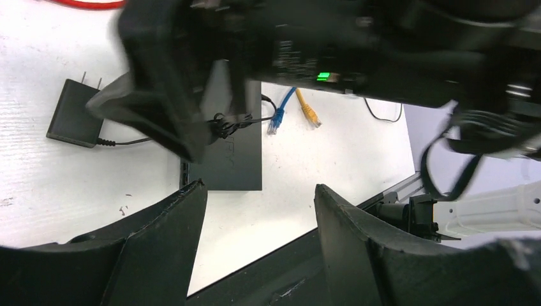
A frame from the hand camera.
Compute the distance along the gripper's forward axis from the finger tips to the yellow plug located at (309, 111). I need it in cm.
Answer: 26.7 cm
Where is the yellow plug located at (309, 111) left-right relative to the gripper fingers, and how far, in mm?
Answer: 68 mm right
